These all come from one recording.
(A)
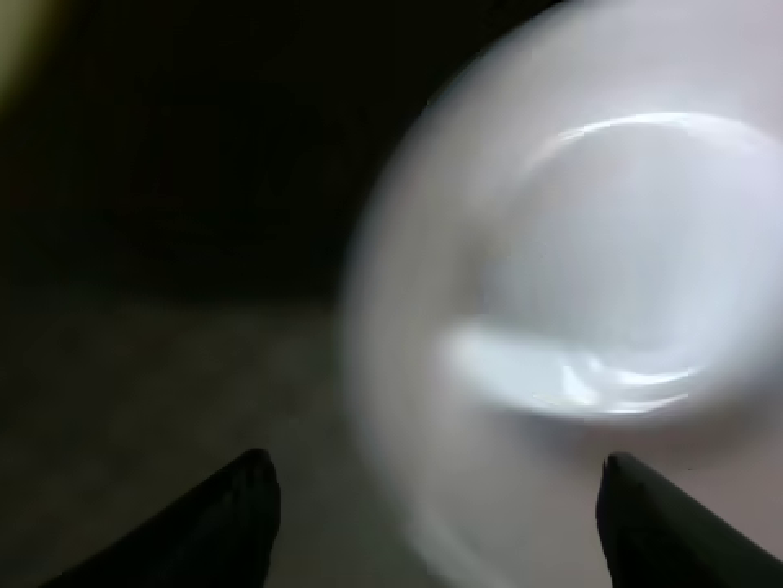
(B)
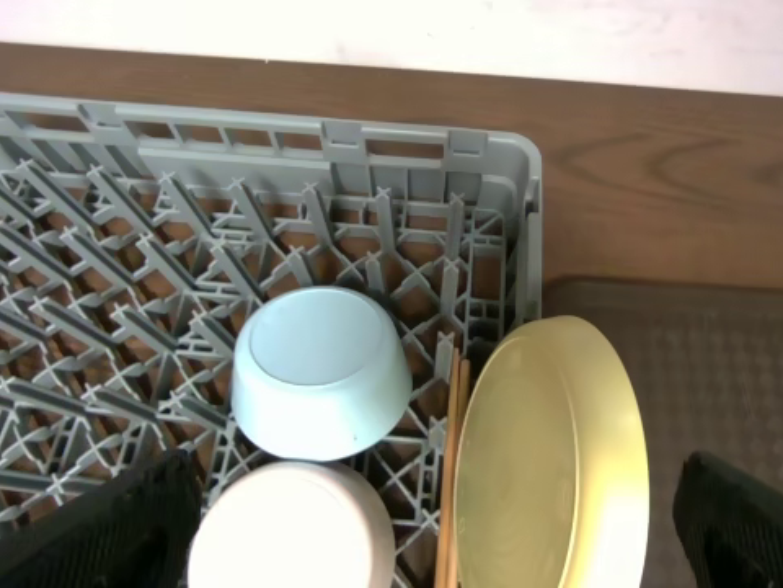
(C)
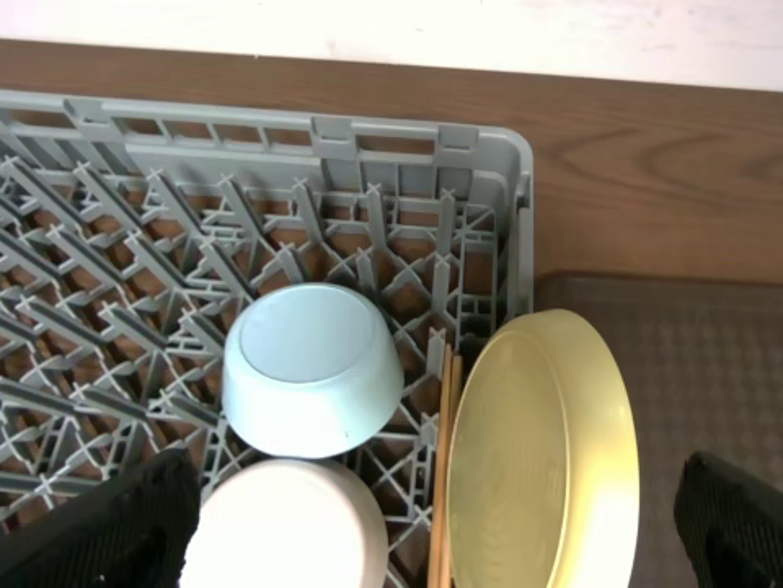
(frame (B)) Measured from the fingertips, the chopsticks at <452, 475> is 11 in away.
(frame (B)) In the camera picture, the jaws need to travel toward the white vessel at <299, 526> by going down.
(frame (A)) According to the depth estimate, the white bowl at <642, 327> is 5 in from the camera.
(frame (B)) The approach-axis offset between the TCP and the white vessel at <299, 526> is 5 in.
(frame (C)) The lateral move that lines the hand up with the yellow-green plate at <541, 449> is 2 in to the right.
